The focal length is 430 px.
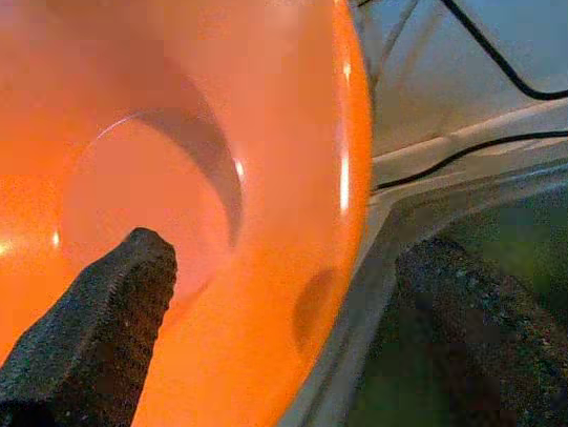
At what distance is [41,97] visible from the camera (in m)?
0.20

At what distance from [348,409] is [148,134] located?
180 millimetres

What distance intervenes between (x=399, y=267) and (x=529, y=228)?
0.32 metres

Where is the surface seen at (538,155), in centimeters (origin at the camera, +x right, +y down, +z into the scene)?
(23.6, -5.4, 39.9)

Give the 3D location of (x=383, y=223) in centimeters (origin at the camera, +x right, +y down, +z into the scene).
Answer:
(9.9, 1.0, 42.5)

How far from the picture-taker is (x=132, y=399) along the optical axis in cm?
7.1

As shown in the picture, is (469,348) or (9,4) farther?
(9,4)

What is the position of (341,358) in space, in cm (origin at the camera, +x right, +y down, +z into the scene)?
(3.5, 8.9, 25.8)

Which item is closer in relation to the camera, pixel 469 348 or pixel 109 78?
pixel 469 348

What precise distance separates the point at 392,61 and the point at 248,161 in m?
0.34

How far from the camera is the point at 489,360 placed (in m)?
0.07

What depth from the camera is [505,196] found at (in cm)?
37.0

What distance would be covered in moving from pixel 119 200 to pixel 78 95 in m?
0.06

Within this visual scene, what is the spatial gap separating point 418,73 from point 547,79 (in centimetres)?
11.5

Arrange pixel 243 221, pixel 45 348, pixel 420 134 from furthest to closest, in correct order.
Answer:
pixel 420 134 > pixel 243 221 > pixel 45 348

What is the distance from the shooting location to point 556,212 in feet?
1.16

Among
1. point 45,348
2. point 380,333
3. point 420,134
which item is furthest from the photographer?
point 420,134

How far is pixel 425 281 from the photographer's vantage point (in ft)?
0.30

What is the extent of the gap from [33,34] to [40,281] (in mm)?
115

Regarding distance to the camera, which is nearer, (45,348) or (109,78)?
(45,348)

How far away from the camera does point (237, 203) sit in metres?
0.17

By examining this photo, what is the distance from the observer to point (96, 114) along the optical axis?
201 mm

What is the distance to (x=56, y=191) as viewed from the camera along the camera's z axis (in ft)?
0.68
